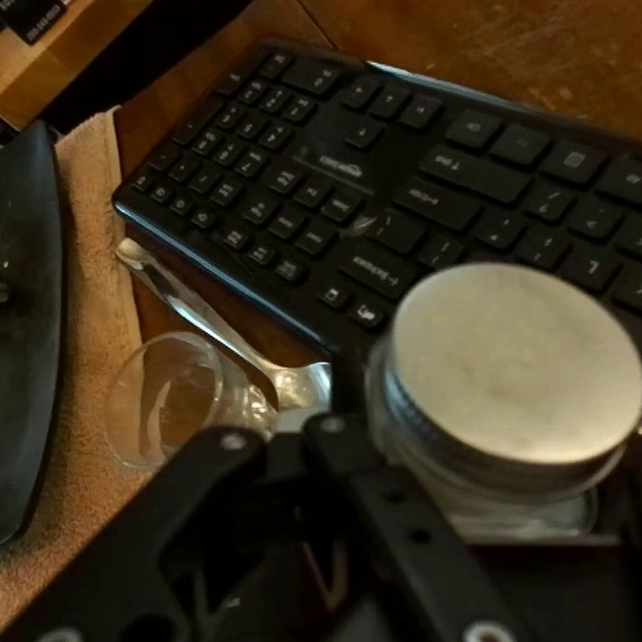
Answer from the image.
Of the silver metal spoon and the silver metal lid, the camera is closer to the silver metal lid.
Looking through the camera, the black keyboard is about 30 cm away.
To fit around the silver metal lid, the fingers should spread 4 cm.
